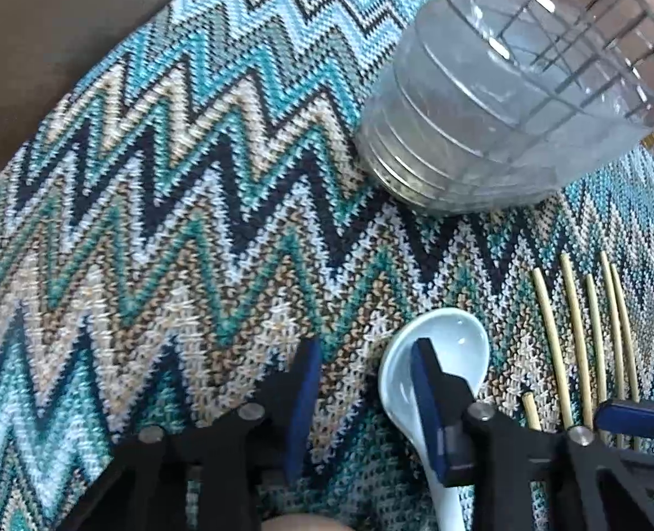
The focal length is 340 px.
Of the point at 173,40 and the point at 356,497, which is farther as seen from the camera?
the point at 173,40

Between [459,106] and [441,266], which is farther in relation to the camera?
[441,266]

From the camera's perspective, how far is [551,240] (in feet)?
0.57

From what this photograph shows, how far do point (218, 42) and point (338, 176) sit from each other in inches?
4.58

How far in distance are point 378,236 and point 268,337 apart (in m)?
0.06

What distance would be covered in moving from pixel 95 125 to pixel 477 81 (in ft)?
0.57

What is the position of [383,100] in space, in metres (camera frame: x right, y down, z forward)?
(0.021, -0.067, 0.124)

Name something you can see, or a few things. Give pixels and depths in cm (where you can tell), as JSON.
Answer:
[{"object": "zigzag mat", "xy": [150, 195], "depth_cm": 13.3}, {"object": "pale blue spoon", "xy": [446, 360]}]

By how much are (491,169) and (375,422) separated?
110 millimetres

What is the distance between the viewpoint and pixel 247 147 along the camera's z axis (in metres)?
0.15

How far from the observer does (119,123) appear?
0.14 metres

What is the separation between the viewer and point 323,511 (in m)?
0.11

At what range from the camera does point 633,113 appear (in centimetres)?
8.2

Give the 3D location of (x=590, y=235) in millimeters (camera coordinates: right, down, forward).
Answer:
(183, -21, 186)

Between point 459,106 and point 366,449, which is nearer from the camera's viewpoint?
point 459,106

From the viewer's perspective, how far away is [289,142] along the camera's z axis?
15.4cm

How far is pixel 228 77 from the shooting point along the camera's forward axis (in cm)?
15.9

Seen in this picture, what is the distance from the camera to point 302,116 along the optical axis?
16.0 cm
